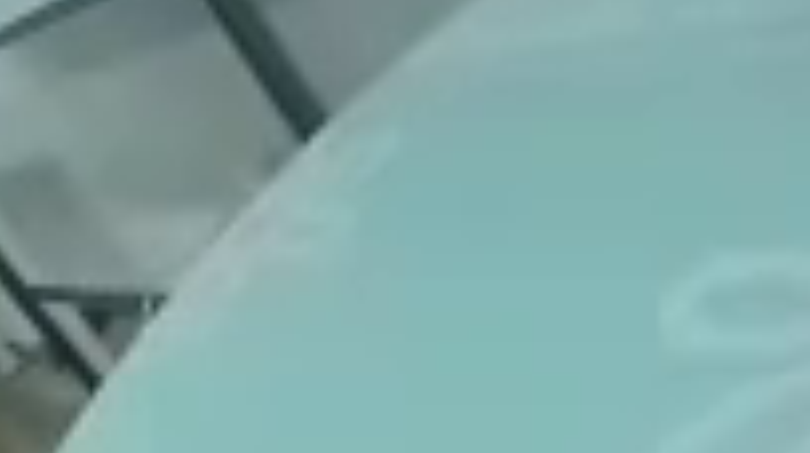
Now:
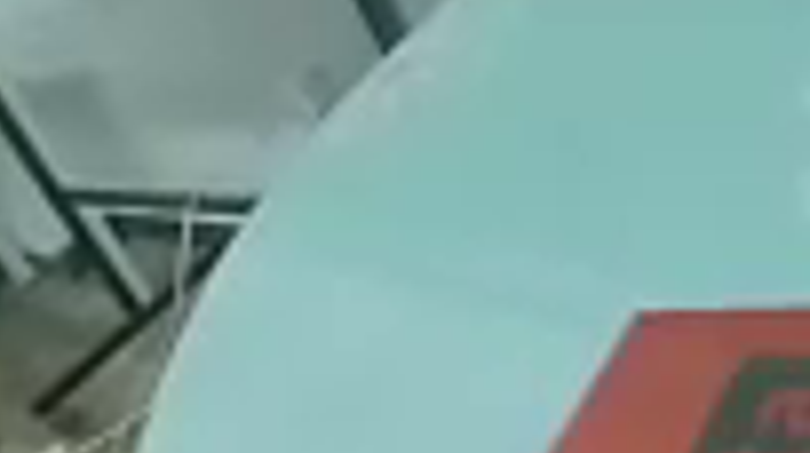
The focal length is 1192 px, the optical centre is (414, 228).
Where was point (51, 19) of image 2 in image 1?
[7, 110]
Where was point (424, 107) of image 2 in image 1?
[273, 283]
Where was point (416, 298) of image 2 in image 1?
out of view
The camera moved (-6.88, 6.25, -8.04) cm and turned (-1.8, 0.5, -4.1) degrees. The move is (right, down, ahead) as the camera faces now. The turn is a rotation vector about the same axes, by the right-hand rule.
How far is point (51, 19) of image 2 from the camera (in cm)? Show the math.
Same point in image 1: (7, 110)
Lens distortion: too large to triangulate
Depth by eye ~ 238.4 cm
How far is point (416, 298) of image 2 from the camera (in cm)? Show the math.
Same point in image 1: out of view, so can't triangulate
Depth by eye ~ 41.1 cm
